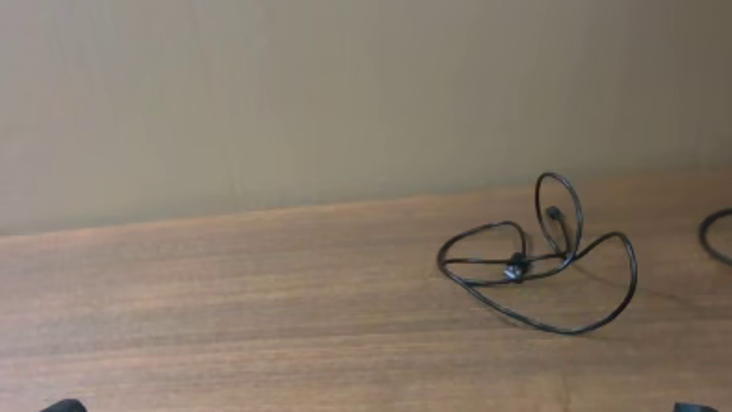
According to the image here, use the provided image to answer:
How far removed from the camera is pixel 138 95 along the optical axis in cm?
62.9

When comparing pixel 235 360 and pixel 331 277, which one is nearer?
pixel 235 360

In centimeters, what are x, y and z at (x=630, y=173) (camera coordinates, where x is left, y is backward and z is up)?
(-27.1, -60.6, 3.3)

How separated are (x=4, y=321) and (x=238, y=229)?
0.218 meters

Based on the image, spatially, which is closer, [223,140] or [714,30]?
[714,30]

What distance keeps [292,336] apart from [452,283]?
0.428ft

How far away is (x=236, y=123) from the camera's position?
0.633m

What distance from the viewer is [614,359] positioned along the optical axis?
0.366m

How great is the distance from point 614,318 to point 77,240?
1.790 feet

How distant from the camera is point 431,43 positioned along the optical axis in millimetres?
580

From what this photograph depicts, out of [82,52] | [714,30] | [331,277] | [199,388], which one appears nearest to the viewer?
[199,388]

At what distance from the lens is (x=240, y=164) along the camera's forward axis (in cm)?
65.3

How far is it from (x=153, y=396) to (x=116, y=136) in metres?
0.343

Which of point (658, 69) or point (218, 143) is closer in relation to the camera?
point (658, 69)

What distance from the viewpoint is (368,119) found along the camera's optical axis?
62.0cm

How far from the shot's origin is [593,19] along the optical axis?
1.829 ft

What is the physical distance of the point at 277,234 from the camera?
0.598 m

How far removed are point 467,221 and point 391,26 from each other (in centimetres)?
20.0

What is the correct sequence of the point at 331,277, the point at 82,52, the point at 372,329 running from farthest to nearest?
the point at 82,52, the point at 331,277, the point at 372,329

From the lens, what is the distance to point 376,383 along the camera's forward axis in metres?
0.381

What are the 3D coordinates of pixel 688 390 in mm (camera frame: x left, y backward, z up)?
(-183, -333, -105)

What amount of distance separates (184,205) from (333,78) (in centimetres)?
22.5

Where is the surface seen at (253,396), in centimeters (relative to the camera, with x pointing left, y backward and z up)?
(7.2, -38.8, -12.2)
